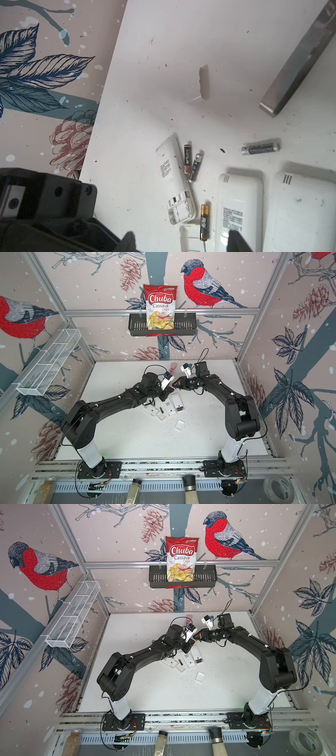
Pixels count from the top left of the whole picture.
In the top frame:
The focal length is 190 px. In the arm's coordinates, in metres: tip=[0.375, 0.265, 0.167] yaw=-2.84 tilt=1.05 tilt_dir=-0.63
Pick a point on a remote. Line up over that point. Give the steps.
Remote: at (176, 180)
Where the gripper would land: (283, 216)
Gap right in the image ≈ -0.154 m
Gap up in the image ≈ 0.040 m
Image right, in the arm's axes = (cos(yaw), sin(yaw)) = (cos(-2.84), sin(-2.84)) = (-0.955, -0.297)
Image up, in the arm's axes = (-sin(yaw), cos(yaw)) = (0.297, -0.955)
Move = gap right * image right + gap up * image up = -0.154 * (-0.955, -0.297) + 0.040 * (0.297, -0.955) = (0.159, 0.008) m
New position = tip + move = (0.375, 0.265) + (0.159, 0.008) = (0.534, 0.273) m
Length of the move = sqrt(0.159^2 + 0.008^2) = 0.159 m
Already lined up (within 0.02 m)? 0.159 >= 0.02, so no
